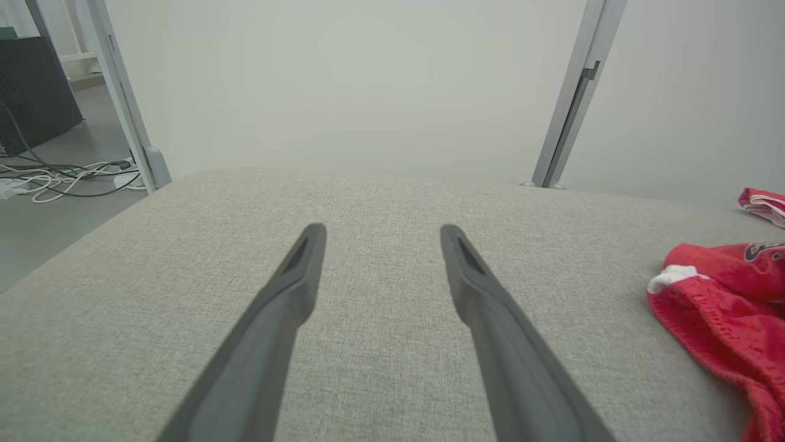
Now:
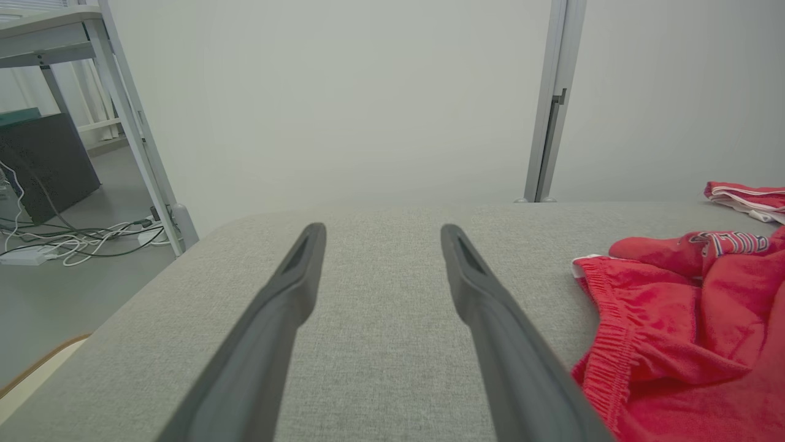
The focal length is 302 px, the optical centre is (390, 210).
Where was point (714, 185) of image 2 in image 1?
[752, 193]
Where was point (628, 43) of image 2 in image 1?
[678, 16]
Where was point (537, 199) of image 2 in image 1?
[546, 184]
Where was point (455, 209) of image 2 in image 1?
[457, 186]
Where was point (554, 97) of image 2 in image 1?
[585, 70]
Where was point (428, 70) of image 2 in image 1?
[444, 20]
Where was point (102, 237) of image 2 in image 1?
[76, 175]
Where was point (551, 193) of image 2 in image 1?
[561, 178]
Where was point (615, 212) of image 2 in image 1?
[642, 210]
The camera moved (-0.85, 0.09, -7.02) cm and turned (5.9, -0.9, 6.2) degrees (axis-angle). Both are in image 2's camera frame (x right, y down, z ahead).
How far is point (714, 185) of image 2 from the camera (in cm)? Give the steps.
Same point in image 1: (752, 193)
Lens distortion: too large to triangulate
Estimated depth ~ 45.1 cm
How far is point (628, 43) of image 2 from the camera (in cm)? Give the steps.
Same point in image 1: (678, 16)
Lens distortion: too large to triangulate
Estimated depth ~ 60.8 cm
